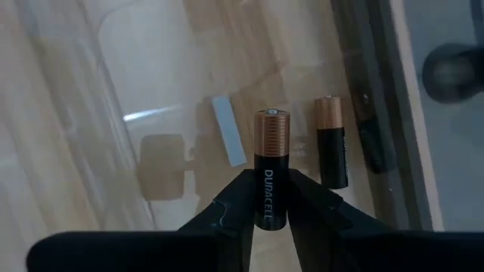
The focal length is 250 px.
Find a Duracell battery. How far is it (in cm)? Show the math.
Location: (273, 119)
Edge pixels: (271, 109), (271, 230)
Size in pixels = 230 - 109 = 121 px
Actual size: about 4.7 cm
Depth = focal length * actual size / size in pixels = 250 * 4.7 / 121 = 9.7 cm
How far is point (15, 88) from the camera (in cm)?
13.0
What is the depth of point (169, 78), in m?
0.135
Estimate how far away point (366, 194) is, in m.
0.147
